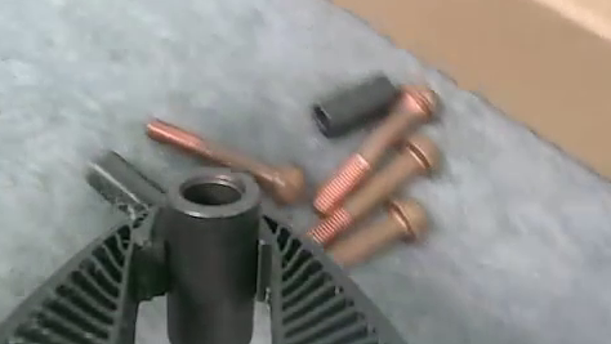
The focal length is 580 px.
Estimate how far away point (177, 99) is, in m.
0.27
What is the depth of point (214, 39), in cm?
28.7
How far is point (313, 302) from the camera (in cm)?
10.2
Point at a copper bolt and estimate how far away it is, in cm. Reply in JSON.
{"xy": [284, 182], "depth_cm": 23.5}
